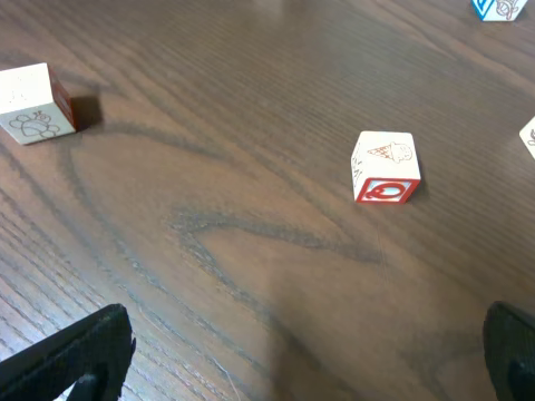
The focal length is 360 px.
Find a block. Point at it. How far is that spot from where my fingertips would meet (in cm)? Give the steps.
Where the fingertips would meet: pixel (301, 331), depth ≈ 9.5 cm
Block: pixel (27, 95), depth ≈ 19.2 cm
Forward = object depth - fingertip depth = 19.2 - 9.5 = 9.7 cm
Right of the fingertips ≈ -14.7 cm
Down from the fingertips ≈ -9.1 cm
Total distance = √(forward² + right² + down²) = √(9.7² + (-14.7)² + (-9.1)²) = 19.8 cm
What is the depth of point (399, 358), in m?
0.174
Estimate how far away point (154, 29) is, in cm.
26.5
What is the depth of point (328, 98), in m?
0.248
